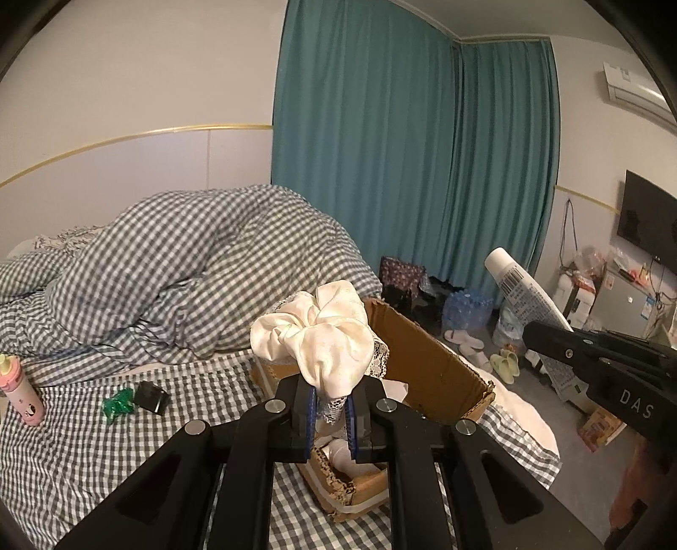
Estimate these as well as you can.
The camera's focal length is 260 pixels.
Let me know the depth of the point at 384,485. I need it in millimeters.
about 189 mm

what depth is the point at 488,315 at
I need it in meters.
about 1.668 m

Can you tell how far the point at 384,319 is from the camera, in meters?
about 0.444 m

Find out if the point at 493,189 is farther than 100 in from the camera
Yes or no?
no

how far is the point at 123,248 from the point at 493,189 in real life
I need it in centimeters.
about 224.9 cm

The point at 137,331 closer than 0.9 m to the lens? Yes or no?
yes

